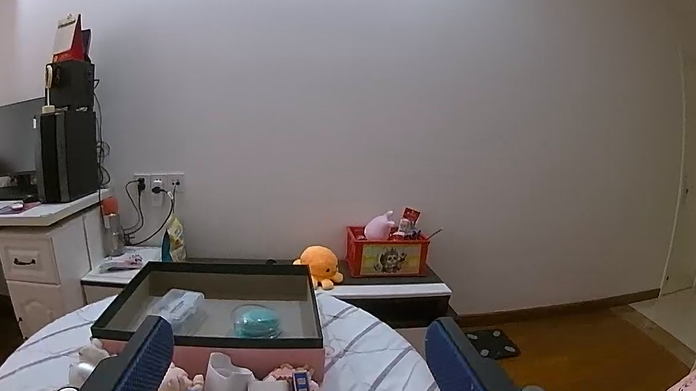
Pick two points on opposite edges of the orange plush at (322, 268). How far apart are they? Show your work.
True span ≈ 17.2 cm
Edges: (305, 249), (335, 282)
Span in the image = √((335 - 305)² + (282 - 249)²) = 45 px
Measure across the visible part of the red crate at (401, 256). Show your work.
True span ≈ 34.0 cm
Edges: (346, 251), (426, 254)
Span in the image = √((426 - 346)² + (254 - 251)²) = 80 px
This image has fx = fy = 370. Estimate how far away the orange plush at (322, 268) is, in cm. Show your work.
Depth = focal length · true span / span in the image = 370 · 17.2 / 45 = 141.4 cm
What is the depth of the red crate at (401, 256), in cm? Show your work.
Depth = focal length · true span / span in the image = 370 · 34.0 / 80 = 157.2 cm
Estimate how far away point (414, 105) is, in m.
1.536
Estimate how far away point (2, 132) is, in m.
1.322
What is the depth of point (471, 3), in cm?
141.4
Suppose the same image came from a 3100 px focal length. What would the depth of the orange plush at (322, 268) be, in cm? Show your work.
Depth = focal length · true span / span in the image = 3100 · 17.2 / 45 = 1184.9 cm
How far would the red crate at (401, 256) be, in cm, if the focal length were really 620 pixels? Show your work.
Depth = focal length · true span / span in the image = 620 · 34.0 / 80 = 263.5 cm
